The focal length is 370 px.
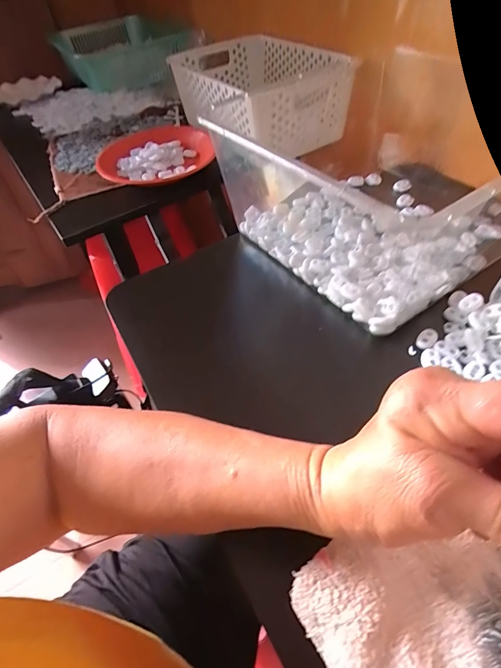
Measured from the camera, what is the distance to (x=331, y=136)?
0.640 meters

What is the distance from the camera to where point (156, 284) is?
0.467 meters

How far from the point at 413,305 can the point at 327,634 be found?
26.6 cm

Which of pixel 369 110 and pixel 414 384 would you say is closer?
pixel 414 384

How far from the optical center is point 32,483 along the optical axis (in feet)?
0.786

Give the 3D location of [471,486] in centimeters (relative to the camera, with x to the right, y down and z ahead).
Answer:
(8.6, 5.9, 14.5)

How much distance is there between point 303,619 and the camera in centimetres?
21.2

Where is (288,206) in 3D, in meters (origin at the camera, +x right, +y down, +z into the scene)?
(0.052, -0.172, 0.508)

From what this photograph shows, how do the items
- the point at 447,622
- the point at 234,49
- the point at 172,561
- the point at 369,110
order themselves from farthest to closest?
1. the point at 234,49
2. the point at 369,110
3. the point at 172,561
4. the point at 447,622

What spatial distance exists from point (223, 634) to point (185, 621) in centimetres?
4.2

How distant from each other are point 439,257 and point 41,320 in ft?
5.465

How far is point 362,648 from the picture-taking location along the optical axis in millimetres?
194

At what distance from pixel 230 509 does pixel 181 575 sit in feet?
0.781

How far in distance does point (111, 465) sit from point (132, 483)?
0.018 metres

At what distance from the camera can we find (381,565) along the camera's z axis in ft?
0.724

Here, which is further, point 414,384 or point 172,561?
point 172,561

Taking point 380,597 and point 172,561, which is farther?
point 172,561

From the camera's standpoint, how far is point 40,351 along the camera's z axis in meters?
1.710

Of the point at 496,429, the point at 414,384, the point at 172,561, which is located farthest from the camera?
the point at 172,561

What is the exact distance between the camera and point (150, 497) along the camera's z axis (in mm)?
230

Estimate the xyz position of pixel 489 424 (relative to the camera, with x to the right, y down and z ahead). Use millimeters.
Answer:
(92, 35, 144)

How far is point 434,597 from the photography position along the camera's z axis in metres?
0.214

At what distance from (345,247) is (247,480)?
0.994 ft
